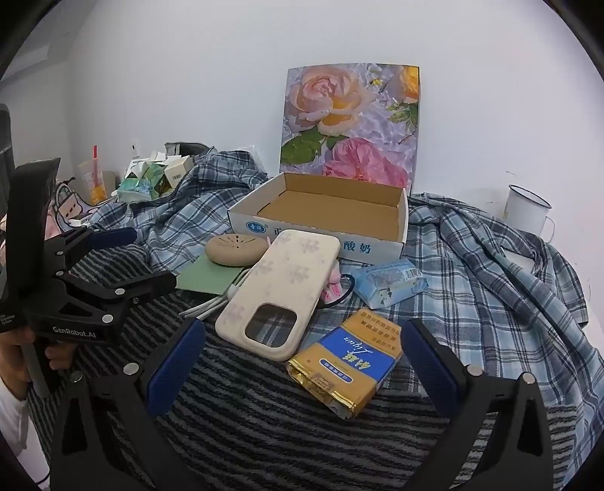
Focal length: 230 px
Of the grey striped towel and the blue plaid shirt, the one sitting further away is the blue plaid shirt.
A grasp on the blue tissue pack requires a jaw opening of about 4.1 cm.
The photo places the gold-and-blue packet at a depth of 13.8 cm.
